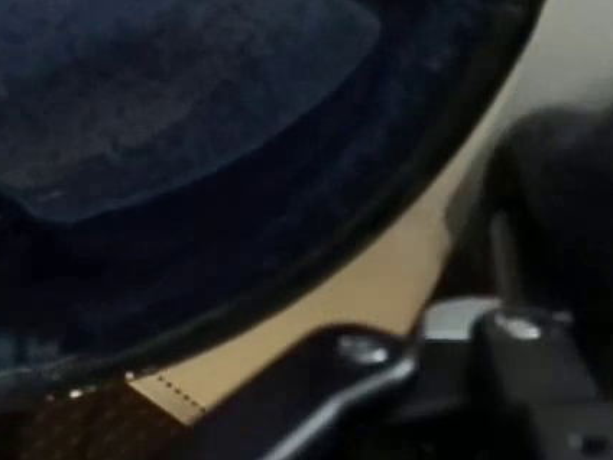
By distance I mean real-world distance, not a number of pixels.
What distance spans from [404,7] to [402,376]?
0.063 meters

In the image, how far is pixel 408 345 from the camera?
0.123m

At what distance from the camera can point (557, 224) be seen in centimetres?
17.2

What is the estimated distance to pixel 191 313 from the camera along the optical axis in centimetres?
16.3

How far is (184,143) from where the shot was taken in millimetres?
175

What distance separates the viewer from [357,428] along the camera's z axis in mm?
112

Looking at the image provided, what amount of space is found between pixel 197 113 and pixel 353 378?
7.3cm

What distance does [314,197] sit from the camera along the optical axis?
0.531ft

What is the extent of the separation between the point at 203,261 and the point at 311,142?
2.5 centimetres

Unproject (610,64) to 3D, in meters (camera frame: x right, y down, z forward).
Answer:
(0.061, -0.033, 0.207)

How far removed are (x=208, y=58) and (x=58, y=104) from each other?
0.084ft

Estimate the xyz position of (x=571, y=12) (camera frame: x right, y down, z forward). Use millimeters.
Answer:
(52, -42, 200)

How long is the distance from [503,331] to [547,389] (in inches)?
0.59

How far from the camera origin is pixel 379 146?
15.8 cm

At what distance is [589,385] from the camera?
11.2cm

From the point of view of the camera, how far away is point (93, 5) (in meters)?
0.177

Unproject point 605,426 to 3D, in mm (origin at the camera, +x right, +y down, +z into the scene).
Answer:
(28, 19, 99)

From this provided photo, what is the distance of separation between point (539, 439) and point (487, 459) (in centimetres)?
1.6
